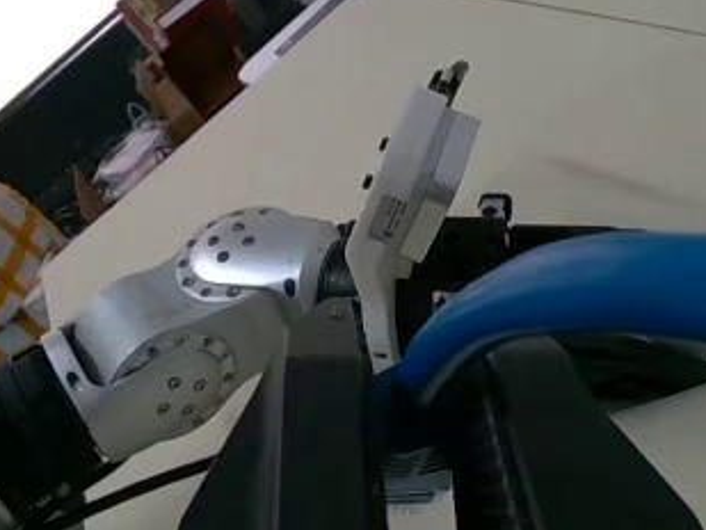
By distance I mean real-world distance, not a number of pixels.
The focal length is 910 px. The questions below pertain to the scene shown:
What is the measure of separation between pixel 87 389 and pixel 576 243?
0.924 feet

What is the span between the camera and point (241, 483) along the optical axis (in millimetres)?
69

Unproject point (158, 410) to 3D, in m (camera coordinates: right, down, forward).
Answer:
(-0.072, 0.054, 0.330)

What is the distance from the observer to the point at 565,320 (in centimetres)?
6.3

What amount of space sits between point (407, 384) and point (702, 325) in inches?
1.25

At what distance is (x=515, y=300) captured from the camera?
0.215 feet

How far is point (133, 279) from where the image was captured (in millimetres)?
340

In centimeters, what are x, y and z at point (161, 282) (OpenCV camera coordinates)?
(-7.3, 0.7, 33.8)

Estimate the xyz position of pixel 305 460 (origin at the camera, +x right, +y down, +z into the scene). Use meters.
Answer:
(-0.004, 0.015, 0.068)

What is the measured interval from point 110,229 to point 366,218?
20.13 inches

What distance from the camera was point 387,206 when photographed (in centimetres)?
29.6

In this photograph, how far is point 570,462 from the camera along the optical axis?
0.07 meters

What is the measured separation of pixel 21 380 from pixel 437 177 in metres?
0.17

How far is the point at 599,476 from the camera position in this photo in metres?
0.07

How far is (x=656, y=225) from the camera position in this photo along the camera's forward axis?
385mm

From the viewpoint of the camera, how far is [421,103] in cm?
28.8
